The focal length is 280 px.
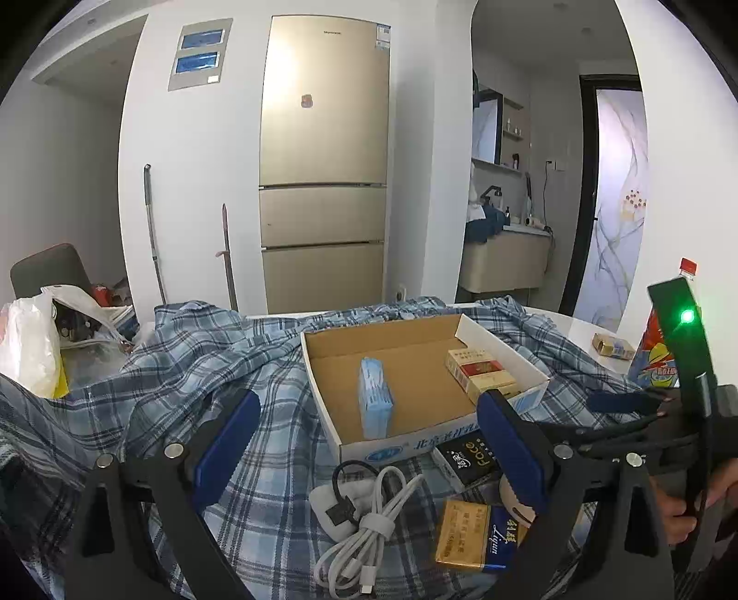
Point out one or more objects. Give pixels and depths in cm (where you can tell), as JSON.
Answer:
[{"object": "blue tissue pack", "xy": [375, 397], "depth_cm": 23.5}, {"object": "gold-blue cigarette pack", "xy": [480, 536], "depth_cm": 13.6}, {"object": "fridge", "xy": [323, 162], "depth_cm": 99.8}, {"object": "colourful bottle", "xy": [664, 342]}, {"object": "open cardboard box", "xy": [503, 346], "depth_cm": 33.7}, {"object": "small gold pack", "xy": [614, 346]}]

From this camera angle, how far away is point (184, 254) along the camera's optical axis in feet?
4.485

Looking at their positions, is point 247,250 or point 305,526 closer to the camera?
point 305,526

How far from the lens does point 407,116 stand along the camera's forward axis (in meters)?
1.337

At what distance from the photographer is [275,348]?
1.190 feet

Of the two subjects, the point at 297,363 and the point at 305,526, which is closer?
the point at 305,526

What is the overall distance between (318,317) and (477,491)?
355 mm

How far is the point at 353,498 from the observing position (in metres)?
0.168

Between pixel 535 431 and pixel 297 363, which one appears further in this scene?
pixel 297 363

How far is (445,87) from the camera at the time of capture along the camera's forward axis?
1.054m

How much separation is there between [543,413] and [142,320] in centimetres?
201.0

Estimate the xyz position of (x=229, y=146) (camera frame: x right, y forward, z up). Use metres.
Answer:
(-0.762, 1.218, 0.902)

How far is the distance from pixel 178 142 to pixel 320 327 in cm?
153.1

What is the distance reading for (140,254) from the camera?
1.257m

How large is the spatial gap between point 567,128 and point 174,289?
116.46 inches

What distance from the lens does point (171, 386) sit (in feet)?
0.862

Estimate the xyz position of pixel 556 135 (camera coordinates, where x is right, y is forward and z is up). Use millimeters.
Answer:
(1458, 1515, 1368)

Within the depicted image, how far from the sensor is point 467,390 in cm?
30.4
